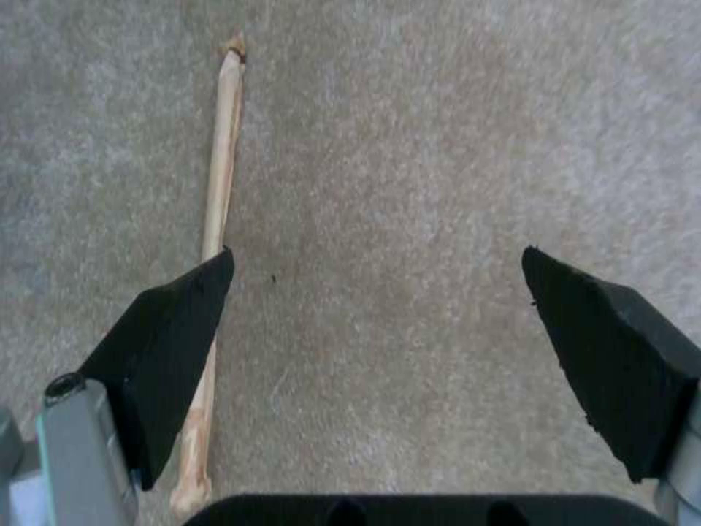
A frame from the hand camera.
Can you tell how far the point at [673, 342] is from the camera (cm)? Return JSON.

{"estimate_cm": 7.6}

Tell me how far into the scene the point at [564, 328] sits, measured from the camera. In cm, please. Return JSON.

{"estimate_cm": 10.2}

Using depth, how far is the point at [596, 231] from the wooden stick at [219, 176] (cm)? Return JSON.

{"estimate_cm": 29.9}

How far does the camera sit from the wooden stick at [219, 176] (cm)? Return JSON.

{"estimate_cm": 26.9}

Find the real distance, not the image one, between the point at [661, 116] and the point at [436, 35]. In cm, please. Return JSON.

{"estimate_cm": 20.4}

